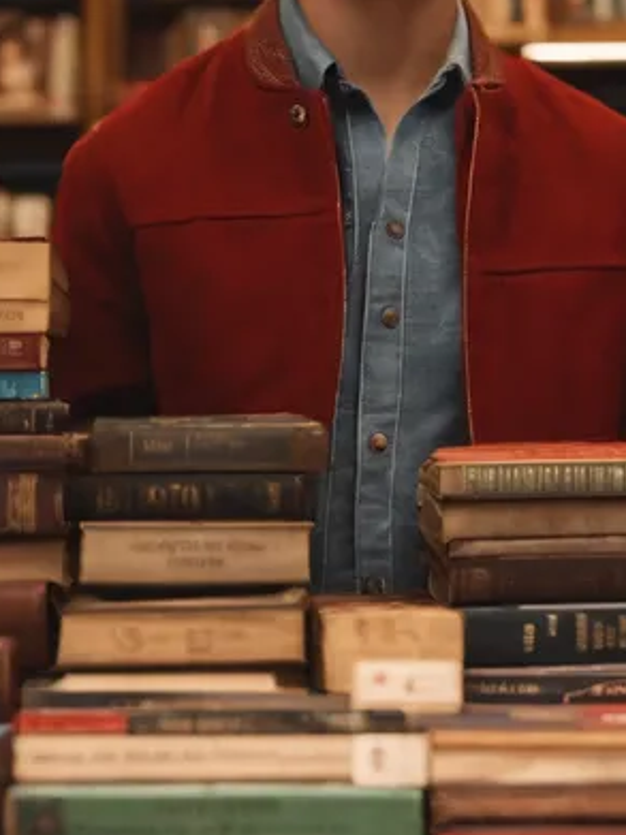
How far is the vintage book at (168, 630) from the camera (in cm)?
85.5
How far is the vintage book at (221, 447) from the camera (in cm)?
90.8
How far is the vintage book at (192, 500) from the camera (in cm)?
90.1
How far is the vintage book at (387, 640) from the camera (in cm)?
83.3
